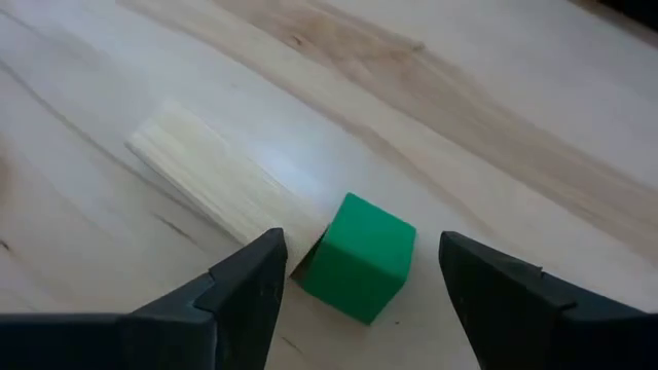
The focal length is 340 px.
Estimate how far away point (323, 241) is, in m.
0.11
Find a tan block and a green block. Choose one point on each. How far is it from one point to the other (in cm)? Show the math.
Tan block: pixel (211, 175), depth ≈ 12.7 cm
Green block: pixel (360, 257), depth ≈ 11.1 cm
Offset across the image ≈ 6.2 cm
Depth offset = 12.7 - 11.1 = 1.6 cm
Straight-line distance = √(offset across the image² + depth offset²) = √(6.2² + 1.6²) = 6.4 cm
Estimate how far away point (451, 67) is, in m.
0.15
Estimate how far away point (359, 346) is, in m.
0.12
